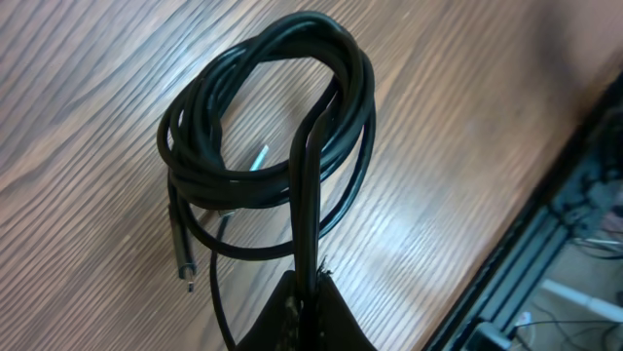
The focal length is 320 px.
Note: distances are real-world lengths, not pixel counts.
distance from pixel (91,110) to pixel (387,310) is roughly 29.5 centimeters
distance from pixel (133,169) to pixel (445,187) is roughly 26.7 centimeters
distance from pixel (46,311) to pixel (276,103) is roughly 22.3 centimeters
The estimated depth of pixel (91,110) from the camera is 21.5 centimeters.
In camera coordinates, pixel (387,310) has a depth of 29.9 centimeters.
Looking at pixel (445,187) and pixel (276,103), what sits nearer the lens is pixel (276,103).
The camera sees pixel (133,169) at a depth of 22.7 centimeters.
